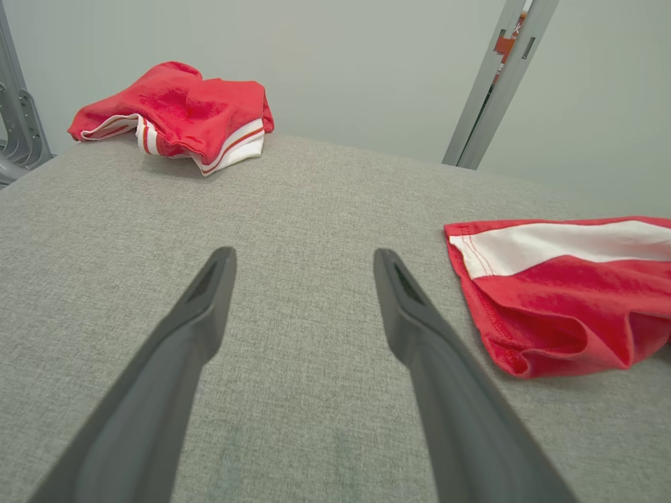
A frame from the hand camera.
Operator: Give me the depth of the pale wall at (x=337, y=56).
Robot: 62.0 centimetres
Operator: The pale wall at (x=337, y=56) is how far from the point at (x=351, y=186)?
Robot: 42.0 centimetres
Operator: What's the as-the-crow-flies distance from the point at (x=184, y=68) to the point at (x=301, y=229)?
Robot: 31.7 centimetres
Operator: Pick the farther one: the point at (x=301, y=229) or the point at (x=319, y=355).
Robot: The point at (x=301, y=229)
Operator: For this image, determine the depth of the point at (x=283, y=110).
Robot: 68.7 centimetres
Operator: camera to the point at (x=184, y=68) distance pls
Robot: 41.3 centimetres
